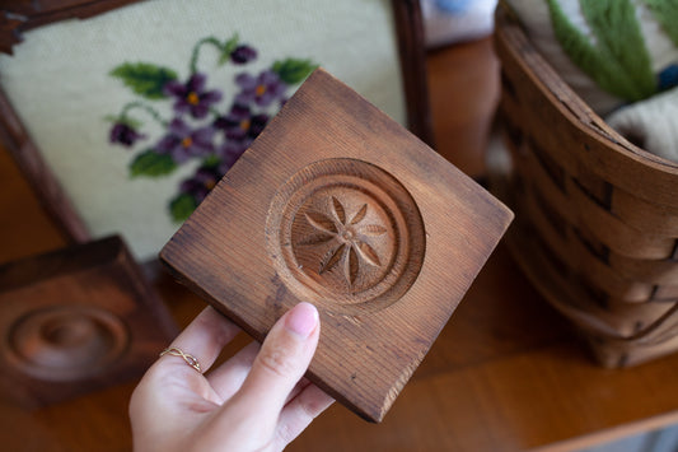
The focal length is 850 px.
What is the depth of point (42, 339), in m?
0.515
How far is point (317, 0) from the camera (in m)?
0.489
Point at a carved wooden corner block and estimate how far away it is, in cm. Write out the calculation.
Pixel: (341, 241)
Endpoints: (232, 169), (453, 310)
Span in pixels = √((453 − 232)² + (310 − 169)²) = 262 px
Real span ≈ 12.1 cm
Distance = focal length × real span / span in pixels = 850 × 12.1 / 262 = 39.3 cm
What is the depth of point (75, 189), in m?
0.532
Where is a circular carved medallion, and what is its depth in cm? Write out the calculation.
Pixel: (345, 236)
Endpoints: (276, 194), (415, 278)
Span in pixels = √((415 − 276)² + (278 − 194)²) = 162 px
Real span ≈ 7.6 cm
Distance = focal length × real span / span in pixels = 850 × 7.6 / 162 = 39.9 cm
